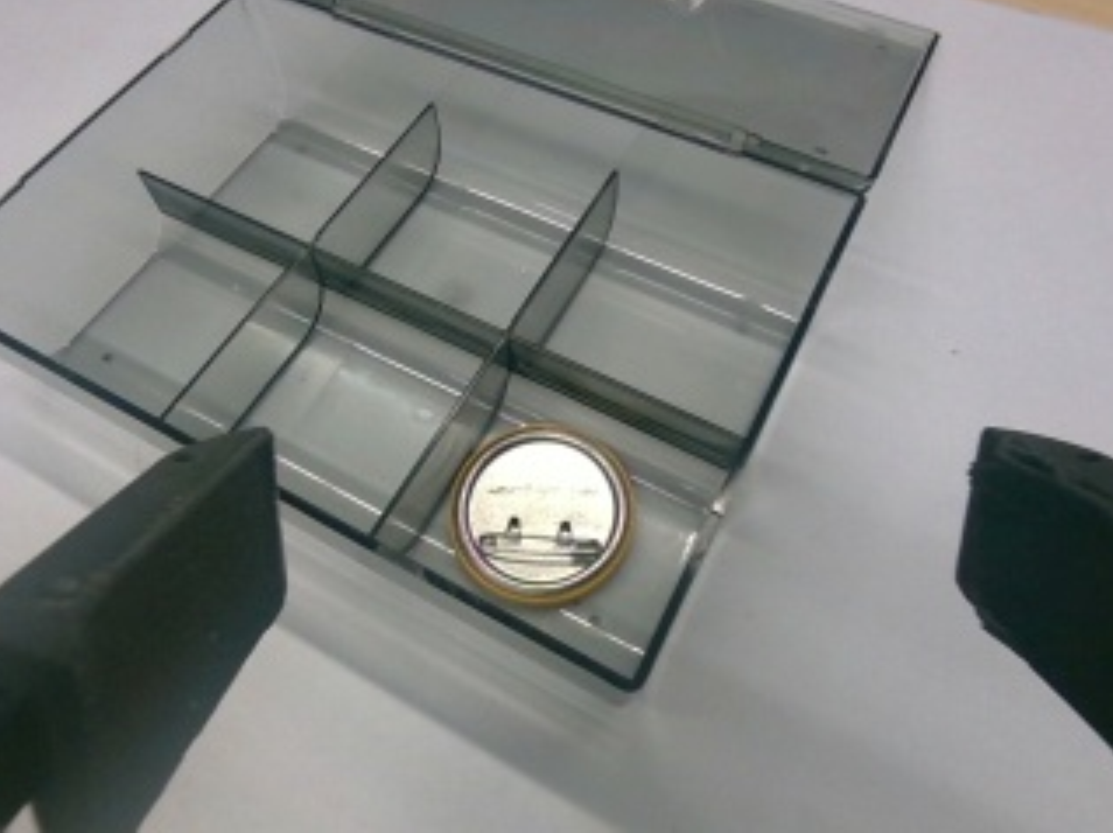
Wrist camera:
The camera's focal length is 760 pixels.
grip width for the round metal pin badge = 4.2 centimeters
